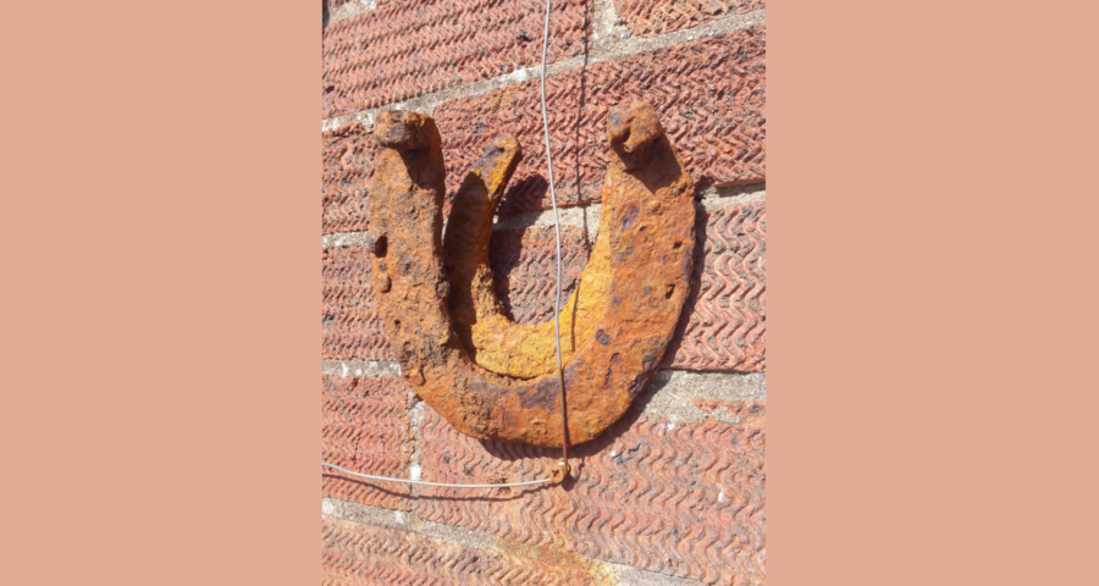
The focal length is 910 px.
Depth estimate for the horseshoe seen at (468, 308), please.
47.0cm.
i need the depth for the surface at (592, 497)
44.2cm.
How far is the surface at (584, 121) from me, looking through this camera?
45.2cm.
Estimate the camera's range to the surface at (449, 498).
49.5cm.
